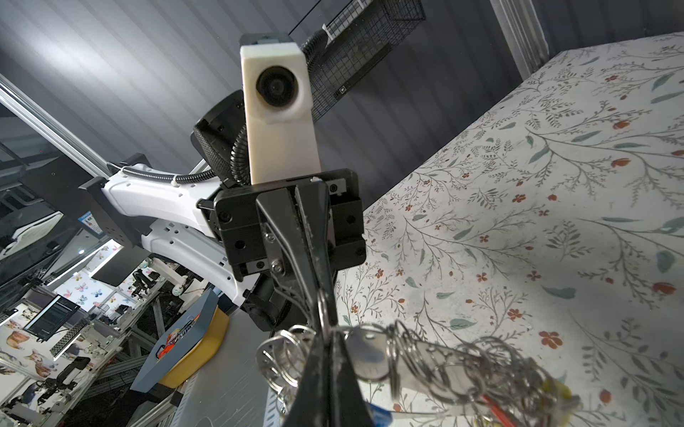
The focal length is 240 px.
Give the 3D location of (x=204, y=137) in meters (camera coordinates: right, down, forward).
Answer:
(-0.109, -0.058, 0.211)

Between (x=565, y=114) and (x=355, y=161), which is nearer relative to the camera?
(x=565, y=114)

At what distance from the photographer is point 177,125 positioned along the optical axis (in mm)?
627

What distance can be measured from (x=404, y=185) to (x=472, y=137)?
18.2cm

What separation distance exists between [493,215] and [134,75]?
32.16 inches

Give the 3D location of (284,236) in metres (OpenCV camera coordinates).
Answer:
(-0.023, 0.013, 0.122)

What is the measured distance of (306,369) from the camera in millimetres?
73

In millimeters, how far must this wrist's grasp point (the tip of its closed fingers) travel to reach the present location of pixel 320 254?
35

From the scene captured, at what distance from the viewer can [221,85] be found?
1.967 feet

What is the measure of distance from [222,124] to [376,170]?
550 millimetres

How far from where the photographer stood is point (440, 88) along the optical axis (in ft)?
2.092

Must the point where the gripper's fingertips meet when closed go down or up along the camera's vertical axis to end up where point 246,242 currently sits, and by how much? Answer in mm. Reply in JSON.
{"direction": "up", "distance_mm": 29}

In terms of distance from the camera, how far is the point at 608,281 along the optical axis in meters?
0.230

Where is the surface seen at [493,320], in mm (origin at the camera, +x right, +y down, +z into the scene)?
(188, 120, 274)

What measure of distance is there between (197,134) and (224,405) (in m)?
0.548

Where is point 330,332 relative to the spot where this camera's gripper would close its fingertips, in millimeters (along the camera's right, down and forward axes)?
(1, -7, -5)

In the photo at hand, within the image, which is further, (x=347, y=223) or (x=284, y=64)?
(x=347, y=223)

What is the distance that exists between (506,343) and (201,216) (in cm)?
36.6

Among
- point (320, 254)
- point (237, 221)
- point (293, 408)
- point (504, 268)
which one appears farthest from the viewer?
point (504, 268)

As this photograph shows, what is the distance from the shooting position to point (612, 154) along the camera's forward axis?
308 millimetres

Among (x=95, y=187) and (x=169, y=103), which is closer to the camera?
(x=95, y=187)

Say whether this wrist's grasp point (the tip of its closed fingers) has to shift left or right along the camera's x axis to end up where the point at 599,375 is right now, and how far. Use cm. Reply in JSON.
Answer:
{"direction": "right", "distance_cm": 22.1}

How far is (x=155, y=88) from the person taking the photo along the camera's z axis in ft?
1.945

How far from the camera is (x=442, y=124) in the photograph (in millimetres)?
671

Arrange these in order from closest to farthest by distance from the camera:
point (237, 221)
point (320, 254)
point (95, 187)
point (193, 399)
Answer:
point (320, 254) < point (237, 221) < point (95, 187) < point (193, 399)

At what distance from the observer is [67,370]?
2.377 m

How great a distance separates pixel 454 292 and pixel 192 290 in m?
1.292
